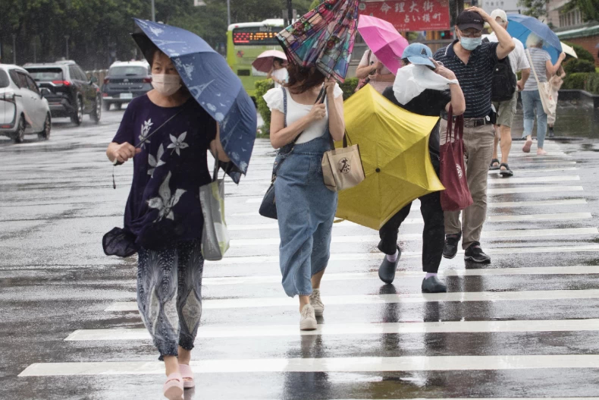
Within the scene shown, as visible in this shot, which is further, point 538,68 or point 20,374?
point 538,68

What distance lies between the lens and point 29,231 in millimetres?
11148

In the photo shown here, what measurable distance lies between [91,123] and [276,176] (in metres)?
28.6

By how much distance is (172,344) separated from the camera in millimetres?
5070

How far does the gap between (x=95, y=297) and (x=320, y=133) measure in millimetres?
2438

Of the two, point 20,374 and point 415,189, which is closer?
point 20,374

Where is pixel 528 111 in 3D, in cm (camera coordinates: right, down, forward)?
(346, -133, 1556)

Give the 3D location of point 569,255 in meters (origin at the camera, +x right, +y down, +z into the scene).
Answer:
(2.30, 0.47, 8.80)

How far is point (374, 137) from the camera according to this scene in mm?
7086

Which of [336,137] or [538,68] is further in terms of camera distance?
[538,68]

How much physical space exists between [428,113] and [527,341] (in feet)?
6.81

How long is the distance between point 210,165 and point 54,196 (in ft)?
15.2

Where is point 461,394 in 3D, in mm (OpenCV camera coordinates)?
(795, 953, 5070)

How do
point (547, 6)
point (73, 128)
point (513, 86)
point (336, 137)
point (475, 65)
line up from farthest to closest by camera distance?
1. point (547, 6)
2. point (73, 128)
3. point (513, 86)
4. point (475, 65)
5. point (336, 137)

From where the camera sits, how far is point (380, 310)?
7020 mm

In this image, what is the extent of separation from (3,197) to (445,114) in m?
8.27

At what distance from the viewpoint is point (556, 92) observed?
19.7m

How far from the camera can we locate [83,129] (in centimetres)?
3072

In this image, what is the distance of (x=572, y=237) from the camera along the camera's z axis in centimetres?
961

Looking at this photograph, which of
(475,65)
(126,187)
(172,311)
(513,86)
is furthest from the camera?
(126,187)

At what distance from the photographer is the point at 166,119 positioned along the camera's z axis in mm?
5055

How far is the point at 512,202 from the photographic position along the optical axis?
11828mm

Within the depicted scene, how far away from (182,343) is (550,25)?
48111 mm
